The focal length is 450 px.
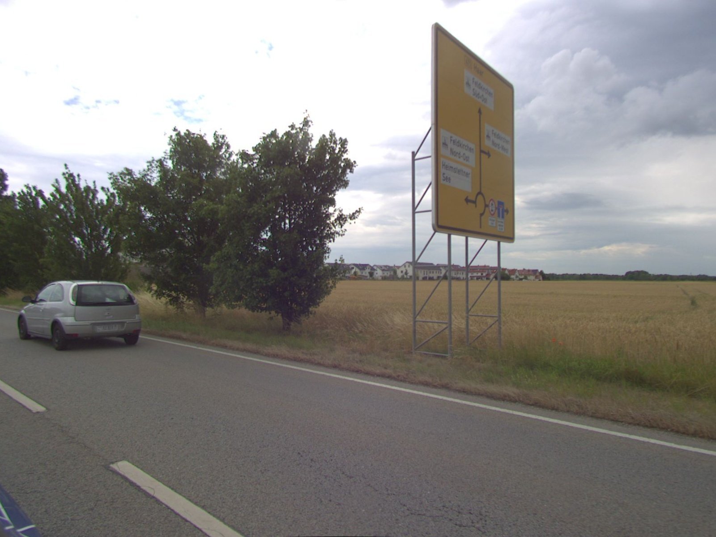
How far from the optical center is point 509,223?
32.7ft

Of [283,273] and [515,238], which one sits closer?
[515,238]

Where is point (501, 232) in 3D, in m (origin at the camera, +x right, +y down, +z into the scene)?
(3.05, -0.74, 9.60)

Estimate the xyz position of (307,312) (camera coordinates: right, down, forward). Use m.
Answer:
(-1.39, 1.18, 12.20)

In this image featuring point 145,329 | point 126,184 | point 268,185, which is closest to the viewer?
point 145,329

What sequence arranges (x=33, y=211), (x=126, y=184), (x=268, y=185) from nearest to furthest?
(x=268, y=185)
(x=126, y=184)
(x=33, y=211)

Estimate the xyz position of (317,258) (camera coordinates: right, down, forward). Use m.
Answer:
(-1.05, -0.25, 11.49)

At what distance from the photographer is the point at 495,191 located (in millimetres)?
9414

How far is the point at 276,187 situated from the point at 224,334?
423 cm

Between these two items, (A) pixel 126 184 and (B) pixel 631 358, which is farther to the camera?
(A) pixel 126 184

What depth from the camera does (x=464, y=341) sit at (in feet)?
34.4

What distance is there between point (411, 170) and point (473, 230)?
1611mm

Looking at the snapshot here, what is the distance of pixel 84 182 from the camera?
866 inches

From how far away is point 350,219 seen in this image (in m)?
12.8

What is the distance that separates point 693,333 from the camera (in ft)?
32.0

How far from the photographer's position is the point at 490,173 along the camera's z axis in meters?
9.25

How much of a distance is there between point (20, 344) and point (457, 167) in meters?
9.97

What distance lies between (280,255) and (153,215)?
25.2 ft

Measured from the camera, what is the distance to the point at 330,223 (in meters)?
13.0

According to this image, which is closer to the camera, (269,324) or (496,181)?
(496,181)

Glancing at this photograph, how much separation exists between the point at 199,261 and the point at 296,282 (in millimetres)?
4320

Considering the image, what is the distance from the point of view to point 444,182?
7.78m

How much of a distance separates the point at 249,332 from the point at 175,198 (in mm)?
5728
